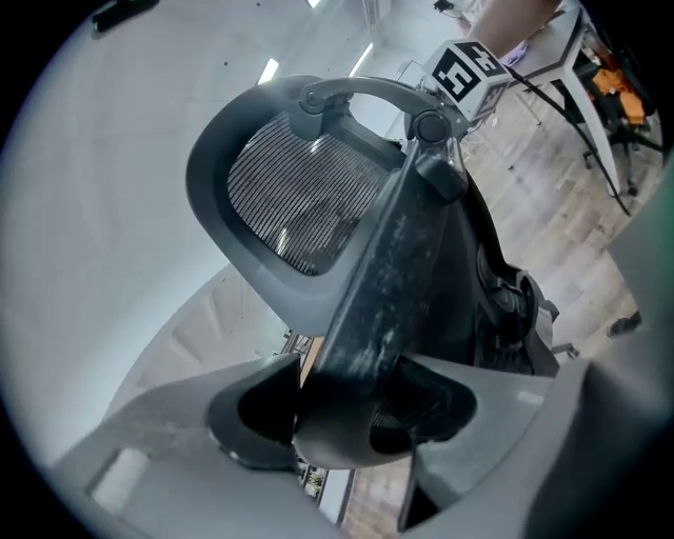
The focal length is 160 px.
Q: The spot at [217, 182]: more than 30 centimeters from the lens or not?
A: No.
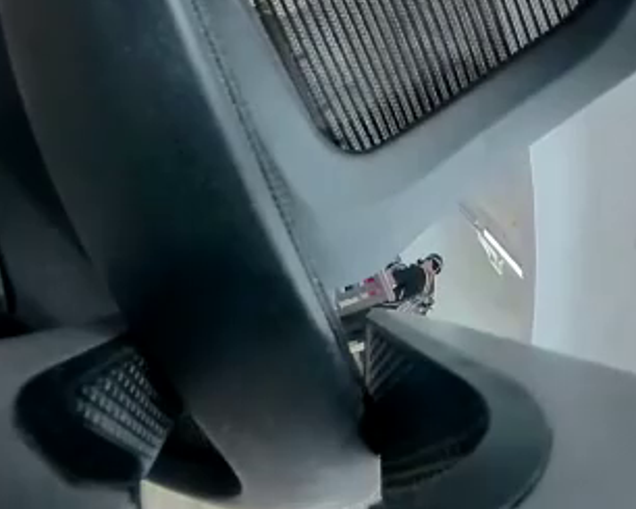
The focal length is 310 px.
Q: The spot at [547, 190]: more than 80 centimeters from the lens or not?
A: Yes.
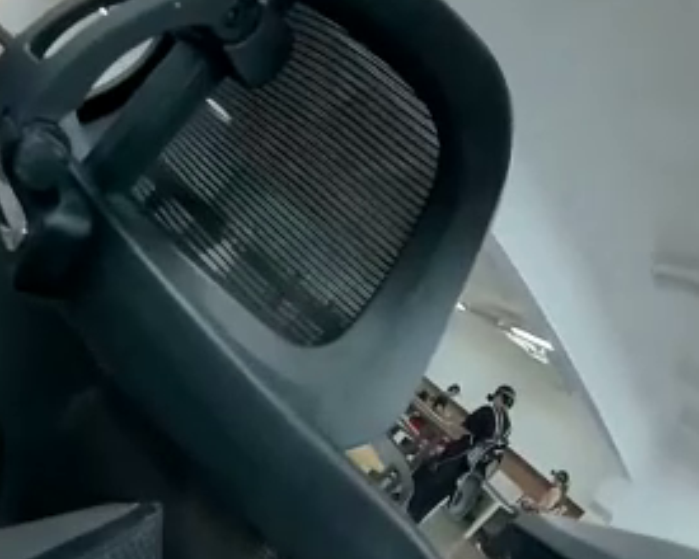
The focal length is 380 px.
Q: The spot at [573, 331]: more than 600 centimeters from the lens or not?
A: No.
